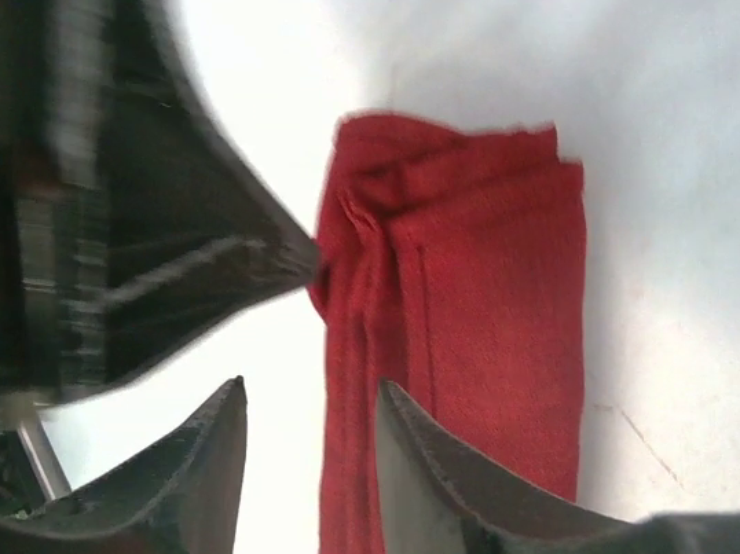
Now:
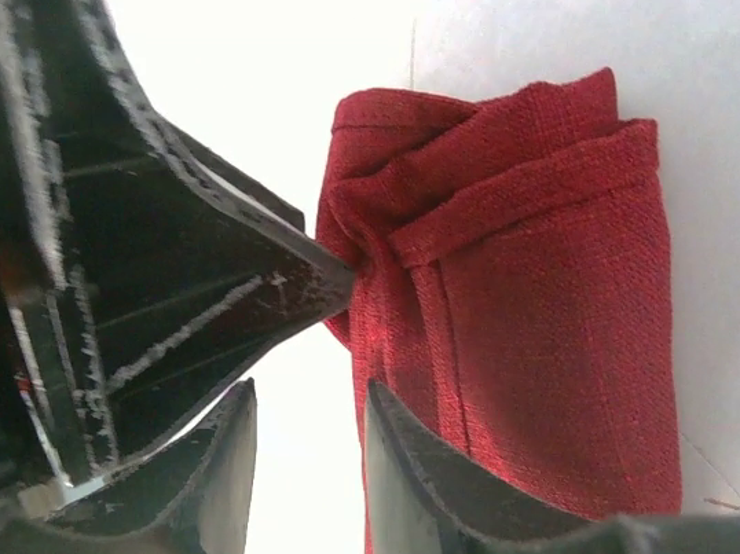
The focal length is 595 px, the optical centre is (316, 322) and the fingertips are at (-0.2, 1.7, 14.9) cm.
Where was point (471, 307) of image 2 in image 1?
[442, 285]
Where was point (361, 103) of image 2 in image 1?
[373, 120]
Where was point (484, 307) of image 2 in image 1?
[453, 287]
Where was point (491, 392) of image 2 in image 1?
[453, 357]
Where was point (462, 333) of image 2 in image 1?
[434, 306]
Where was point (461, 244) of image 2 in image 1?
[441, 235]
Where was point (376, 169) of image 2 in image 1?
[380, 172]
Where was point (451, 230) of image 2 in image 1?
[434, 224]
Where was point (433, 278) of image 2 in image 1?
[416, 259]
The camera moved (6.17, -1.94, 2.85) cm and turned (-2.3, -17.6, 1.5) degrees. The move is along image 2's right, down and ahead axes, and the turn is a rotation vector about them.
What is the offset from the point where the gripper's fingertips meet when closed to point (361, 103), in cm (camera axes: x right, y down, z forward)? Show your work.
Match in image 1: (373, 120)
Lens distortion: small
With the camera's turn undone = (373, 120) rotated by (2.3, 17.6, -1.5) degrees = (566, 71)
Disparity in x = 566 − 361 = 205 px
Pixels from centre = 566 − 316 = 250 px
Depth = (focal length × move right − pixels from centre × move ahead) ÷ disparity = (595 × 6.17 − 250 × 2.85) ÷ 205 = (3671.15 − 712.5) ÷ 205 = 2958.65 ÷ 205 = 14.4 cm
Right of the camera = (x − centre x) × depth ÷ focal length = (361 − 316) × 14.4 ÷ 595 = 1.1 cm
Down from the camera = (y − centre y) × depth ÷ focal length = (103 − 322) × 14.4 ÷ 595 = -5.3 cm
Offset = (right, down, depth) − fingertips = (1.1, -5.3, 14.4) − (-0.2, 1.7, 14.9) = (1.3, -7.0, -0.5) cm
Between the fingers? no
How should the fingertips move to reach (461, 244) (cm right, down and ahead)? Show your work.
Match in image 1: (441, 235)
Lens distortion: small
With the camera's turn undone = (441, 235) rotated by (2.3, 17.6, -1.5) degrees = (651, 192)
Disparity in x = 651 − 461 = 190 px
Pixels from centre = 651 − 316 = 335 px
Depth = (focal length × move right − pixels from centre × move ahead) ÷ disparity = (595 × 6.17 − 335 × 2.85) ÷ 190 = (3671.15 − 954.75) ÷ 190 = 2716.4 ÷ 190 = 14.3 cm
Right of the camera = (x − centre x) × depth ÷ focal length = (461 − 316) × 14.3 ÷ 595 = 3.5 cm
Down from the camera = (y − centre y) × depth ÷ focal length = (244 − 322) × 14.3 ÷ 595 = -1.9 cm
Offset = (right, down, depth) − fingertips = (3.5, -1.9, 14.3) − (-0.2, 1.7, 14.9) = (3.7, -3.6, -0.6) cm
Between the fingers? no
